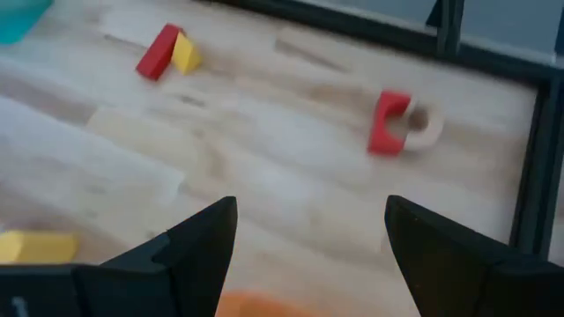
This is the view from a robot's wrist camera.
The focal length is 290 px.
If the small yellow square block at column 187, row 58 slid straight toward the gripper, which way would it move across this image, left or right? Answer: right
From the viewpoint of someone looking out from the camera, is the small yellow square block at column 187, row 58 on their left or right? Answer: left
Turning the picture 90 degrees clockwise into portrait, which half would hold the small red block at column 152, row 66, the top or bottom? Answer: top
